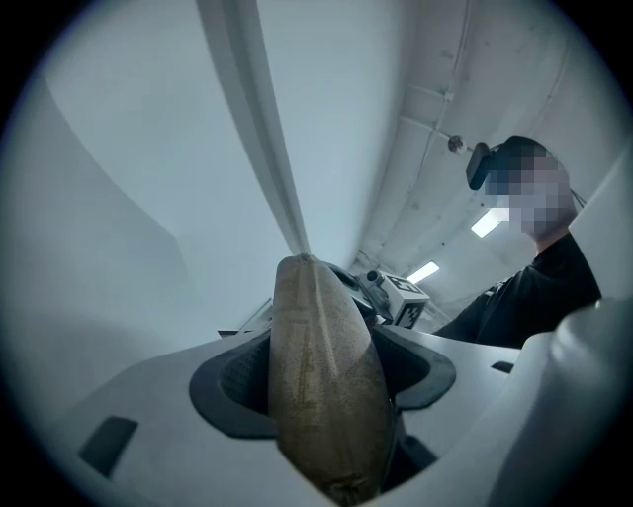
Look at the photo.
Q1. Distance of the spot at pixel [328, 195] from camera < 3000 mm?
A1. yes

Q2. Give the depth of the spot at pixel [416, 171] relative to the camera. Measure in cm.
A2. 165.8

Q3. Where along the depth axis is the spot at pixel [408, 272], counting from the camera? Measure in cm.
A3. 381.3

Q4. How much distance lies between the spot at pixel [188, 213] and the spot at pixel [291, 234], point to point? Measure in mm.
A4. 949

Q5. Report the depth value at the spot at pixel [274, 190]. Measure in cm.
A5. 97.6

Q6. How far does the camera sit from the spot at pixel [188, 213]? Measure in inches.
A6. 24.1

